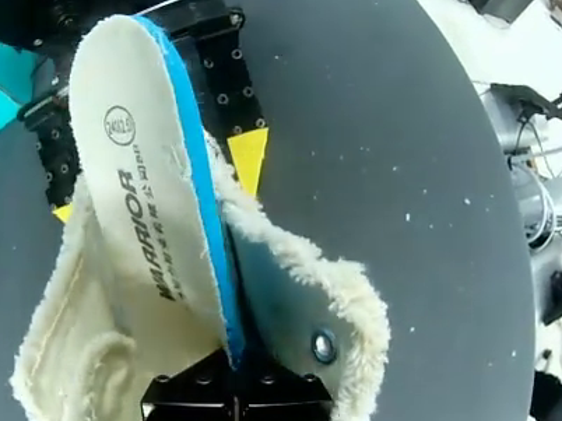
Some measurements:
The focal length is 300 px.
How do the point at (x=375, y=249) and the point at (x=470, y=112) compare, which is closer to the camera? The closer one is the point at (x=375, y=249).
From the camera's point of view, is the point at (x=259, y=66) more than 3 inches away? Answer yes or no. Yes
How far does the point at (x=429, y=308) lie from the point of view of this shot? The camera is 6 inches from the point at (x=429, y=308).
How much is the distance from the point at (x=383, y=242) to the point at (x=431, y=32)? roughly 8 inches
